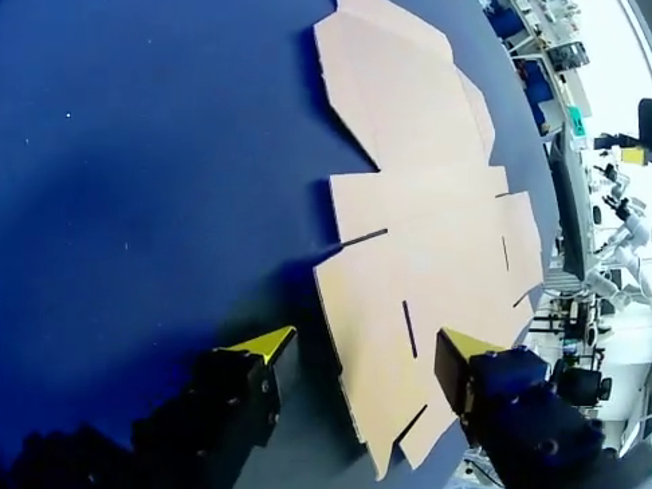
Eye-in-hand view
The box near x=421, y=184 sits 198 millimeters from the camera.
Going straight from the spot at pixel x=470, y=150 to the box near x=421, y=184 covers 106 millimeters.
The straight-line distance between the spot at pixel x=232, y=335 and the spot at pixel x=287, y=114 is 114 millimeters.
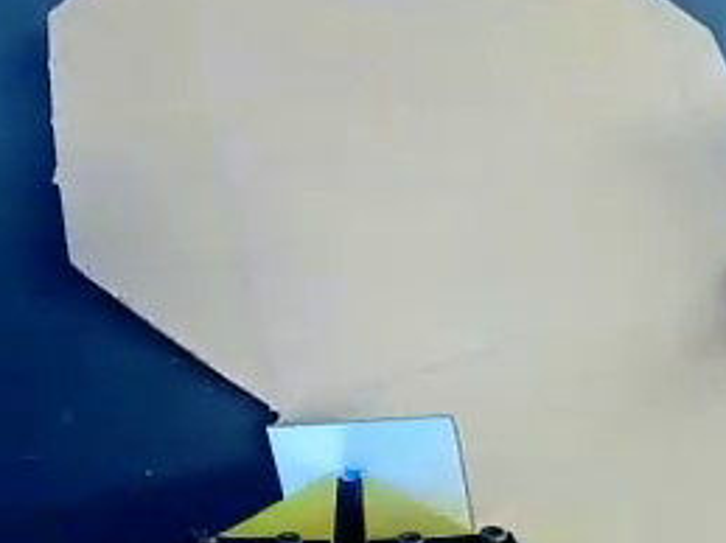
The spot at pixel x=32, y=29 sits 123 millimeters from the camera.
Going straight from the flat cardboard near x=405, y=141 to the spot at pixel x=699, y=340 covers 124 millimeters.
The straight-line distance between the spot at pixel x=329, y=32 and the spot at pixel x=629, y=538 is 172 millimeters.
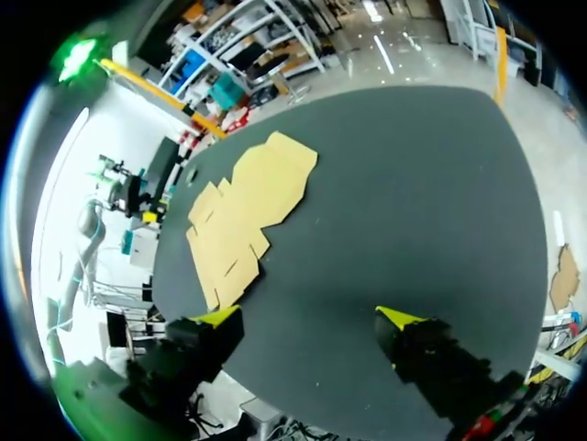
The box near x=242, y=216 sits 403 millimeters from the camera.
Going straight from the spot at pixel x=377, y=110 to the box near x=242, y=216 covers 366 millimeters.
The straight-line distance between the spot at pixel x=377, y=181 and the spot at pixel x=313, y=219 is 120 millimeters.
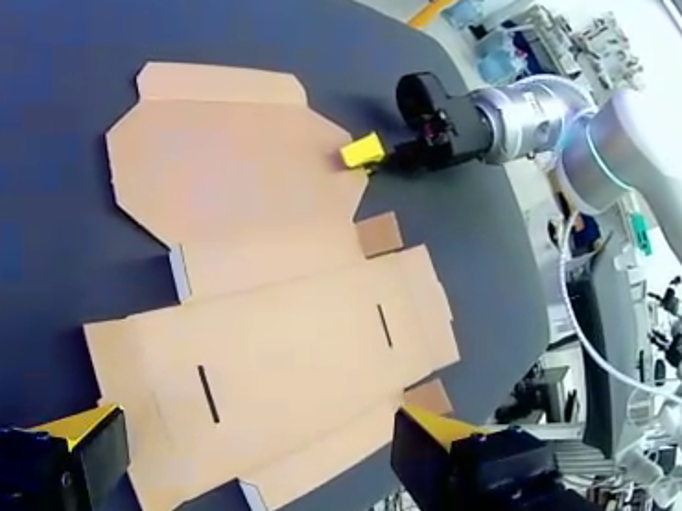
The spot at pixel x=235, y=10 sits 390 millimeters from the camera.
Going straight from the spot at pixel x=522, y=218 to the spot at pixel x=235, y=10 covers 633 millimeters.
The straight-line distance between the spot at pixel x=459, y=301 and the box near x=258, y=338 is 295 millimeters.
